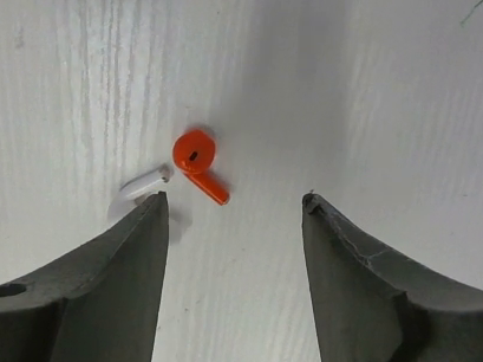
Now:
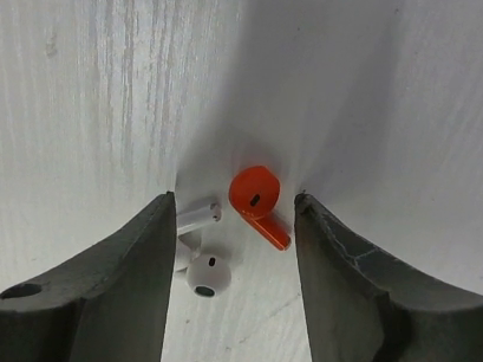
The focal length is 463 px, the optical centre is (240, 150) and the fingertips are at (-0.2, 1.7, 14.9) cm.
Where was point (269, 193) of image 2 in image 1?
[206, 150]
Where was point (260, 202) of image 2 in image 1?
[198, 159]
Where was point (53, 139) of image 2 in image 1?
[23, 121]
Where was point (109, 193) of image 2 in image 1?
[72, 166]
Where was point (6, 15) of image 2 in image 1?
out of view
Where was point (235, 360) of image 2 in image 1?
[194, 321]
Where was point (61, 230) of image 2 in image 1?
[32, 205]
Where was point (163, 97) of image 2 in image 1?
[114, 77]
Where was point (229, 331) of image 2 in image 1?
[186, 292]
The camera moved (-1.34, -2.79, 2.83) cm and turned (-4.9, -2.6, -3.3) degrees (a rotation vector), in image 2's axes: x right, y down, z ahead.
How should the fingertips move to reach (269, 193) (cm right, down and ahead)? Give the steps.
Same point in image 1: (206, 150)
Lens distortion: small
With the camera's turn undone = (206, 150) rotated by (4.9, 2.6, 3.3) degrees = (228, 109)
Shift in y = 109 - 193 = -84 px
Pixels from centre = 109 - 150 = -41 px
Depth = (focal length * move down - pixels from centre * move ahead) / shift = (463 * (-2.79) - (-41) * 2.83) / (-84) = (-1291.77 - (-116.03)) / (-84) = -1175.74 / (-84) = 14.0 cm
Right of the camera = (x - centre x) * depth / focal length = (269 - 240) * 14.0 / 463 = 0.9 cm
Down from the camera = (y - centre y) * depth / focal length = (193 - 150) * 14.0 / 463 = 1.3 cm
From the fingertips = (right, down, depth) - fingertips = (0.9, 1.3, 14.0) - (-0.2, 1.7, 14.9) = (1.1, -0.4, -0.9) cm
Between the fingers? maybe
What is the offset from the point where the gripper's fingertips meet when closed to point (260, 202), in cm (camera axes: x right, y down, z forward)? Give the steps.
Same point in image 1: (198, 159)
Lens distortion: small
With the camera's turn undone = (198, 159) rotated by (4.9, 2.6, 3.3) degrees = (220, 118)
Shift in y = 118 - 202 = -84 px
Pixels from centre = 118 - 150 = -32 px
Depth = (focal length * move down - pixels from centre * move ahead) / shift = (463 * (-2.79) - (-32) * 2.83) / (-84) = (-1291.77 - (-90.56)) / (-84) = -1201.21 / (-84) = 14.3 cm
Right of the camera = (x - centre x) * depth / focal length = (260 - 240) * 14.3 / 463 = 0.6 cm
Down from the camera = (y - centre y) * depth / focal length = (202 - 150) * 14.3 / 463 = 1.6 cm
From the fingertips = (right, down, depth) - fingertips = (0.6, 1.6, 14.3) - (-0.2, 1.7, 14.9) = (0.8, -0.1, -0.6) cm
Between the fingers? yes
